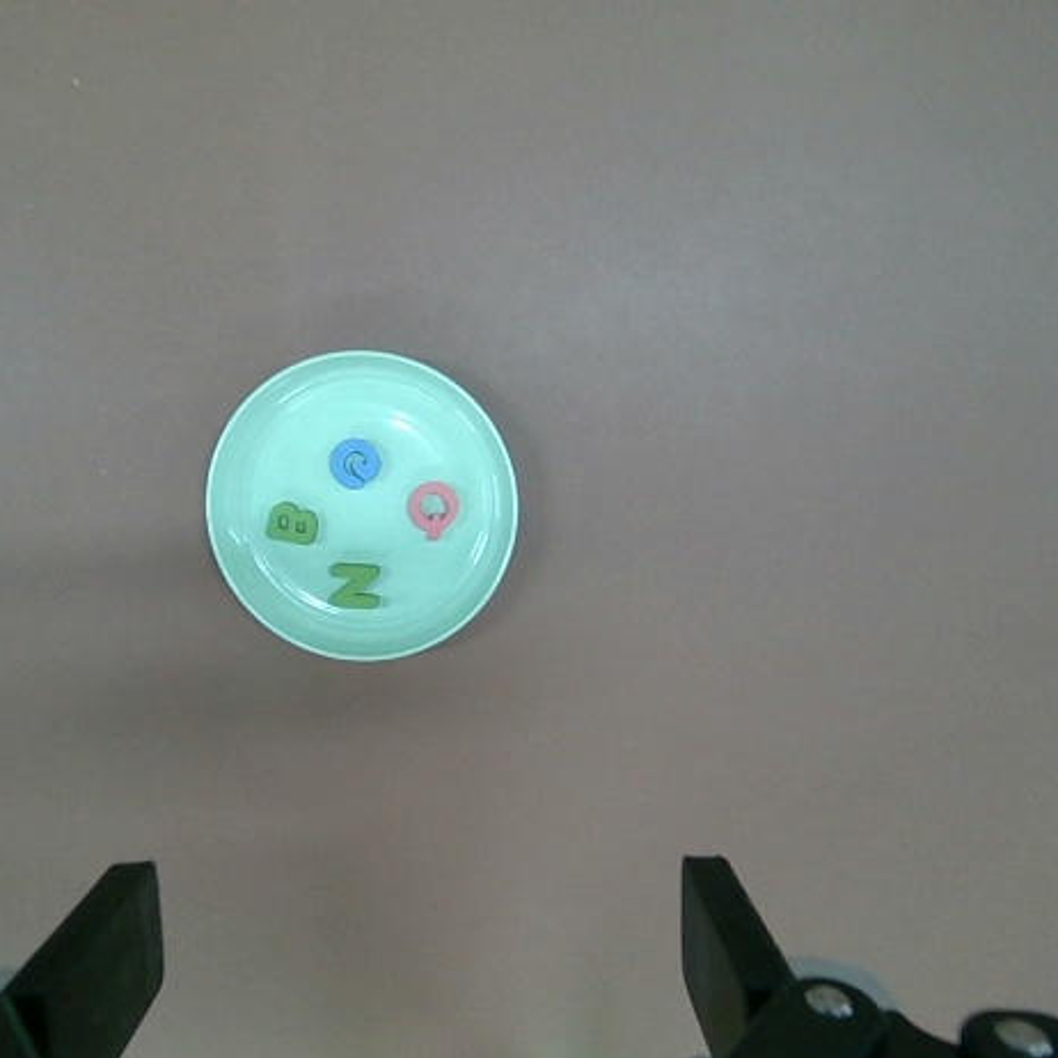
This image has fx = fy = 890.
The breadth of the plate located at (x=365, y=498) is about 0.20 m.
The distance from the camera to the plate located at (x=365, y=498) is 0.58 m.
